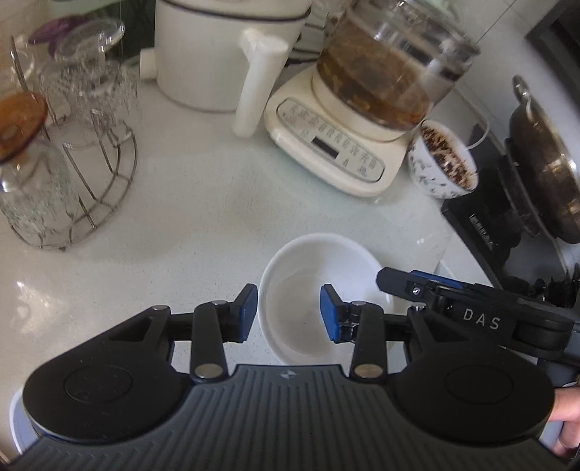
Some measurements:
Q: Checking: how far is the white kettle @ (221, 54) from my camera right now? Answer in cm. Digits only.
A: 21
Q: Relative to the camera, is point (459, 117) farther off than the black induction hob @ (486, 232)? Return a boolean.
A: true
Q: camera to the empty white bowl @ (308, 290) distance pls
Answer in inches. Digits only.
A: 10
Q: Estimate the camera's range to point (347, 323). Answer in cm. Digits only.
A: 11
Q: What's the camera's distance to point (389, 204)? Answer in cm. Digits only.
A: 33
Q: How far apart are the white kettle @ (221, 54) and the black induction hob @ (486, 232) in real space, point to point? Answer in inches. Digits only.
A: 18
